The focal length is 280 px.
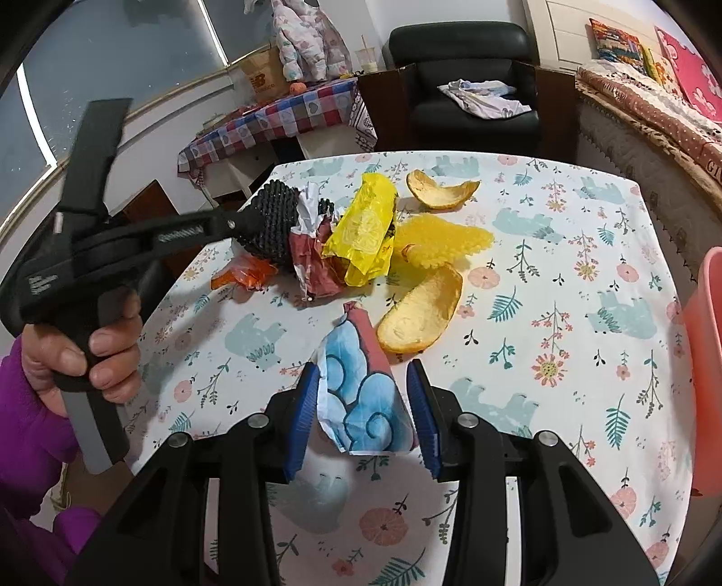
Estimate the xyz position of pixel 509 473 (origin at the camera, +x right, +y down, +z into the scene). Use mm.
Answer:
(45, 53, 63)

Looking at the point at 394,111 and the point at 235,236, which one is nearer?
the point at 235,236

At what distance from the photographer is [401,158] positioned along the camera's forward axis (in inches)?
12.50

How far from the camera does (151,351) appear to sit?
22.6 centimetres

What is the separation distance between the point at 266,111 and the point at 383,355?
1.454 m

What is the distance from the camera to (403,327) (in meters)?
0.159

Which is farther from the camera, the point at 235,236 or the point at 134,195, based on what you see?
the point at 134,195

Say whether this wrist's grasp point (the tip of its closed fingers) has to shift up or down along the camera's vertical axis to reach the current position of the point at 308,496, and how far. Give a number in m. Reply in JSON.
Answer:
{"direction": "down", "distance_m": 0.070}

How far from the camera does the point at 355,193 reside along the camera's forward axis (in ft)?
0.999

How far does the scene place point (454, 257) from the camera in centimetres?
16.5

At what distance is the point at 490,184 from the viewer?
0.253m

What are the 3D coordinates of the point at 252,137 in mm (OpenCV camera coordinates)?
(-597, -866, 1243)

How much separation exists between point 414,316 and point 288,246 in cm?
11.7

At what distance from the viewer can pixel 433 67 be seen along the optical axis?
106.0cm

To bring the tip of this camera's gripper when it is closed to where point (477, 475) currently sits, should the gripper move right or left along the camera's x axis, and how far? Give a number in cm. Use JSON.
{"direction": "right", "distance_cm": 2.7}

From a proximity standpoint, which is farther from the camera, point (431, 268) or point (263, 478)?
point (431, 268)

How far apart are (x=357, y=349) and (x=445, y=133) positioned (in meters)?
1.122

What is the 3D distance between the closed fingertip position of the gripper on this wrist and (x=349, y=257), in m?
0.080

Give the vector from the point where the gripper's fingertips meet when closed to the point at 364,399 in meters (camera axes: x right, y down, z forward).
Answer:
(0.000, 0.007, -0.016)

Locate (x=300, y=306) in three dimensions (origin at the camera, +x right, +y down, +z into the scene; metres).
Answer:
(-0.048, 0.007, 0.212)

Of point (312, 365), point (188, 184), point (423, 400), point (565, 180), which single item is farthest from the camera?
point (188, 184)

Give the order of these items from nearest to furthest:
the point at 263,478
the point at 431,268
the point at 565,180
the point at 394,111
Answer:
1. the point at 263,478
2. the point at 431,268
3. the point at 565,180
4. the point at 394,111

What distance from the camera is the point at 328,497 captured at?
11.7 cm

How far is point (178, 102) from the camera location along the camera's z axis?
4.003ft

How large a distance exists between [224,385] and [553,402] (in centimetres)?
21.6

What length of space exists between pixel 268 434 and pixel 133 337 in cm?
12.2

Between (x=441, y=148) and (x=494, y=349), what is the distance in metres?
1.125
